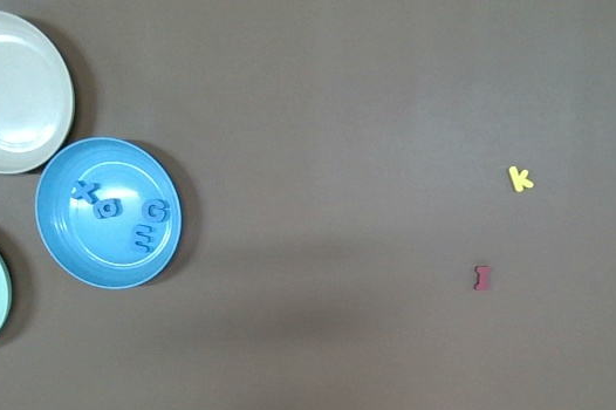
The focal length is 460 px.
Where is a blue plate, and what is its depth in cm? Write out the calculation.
Location: (105, 204)
Edge pixels: (74, 144), (143, 283)
Apparent span = sqrt((143 - 74)^2 + (283 - 144)^2) = 155 px
Physical span ≈ 19.9 cm
Distance from the camera = focal length * physical span / apparent span = 460 * 19.9 / 155 = 59.1 cm
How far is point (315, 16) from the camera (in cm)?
55.8
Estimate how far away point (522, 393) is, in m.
0.620
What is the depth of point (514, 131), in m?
0.566
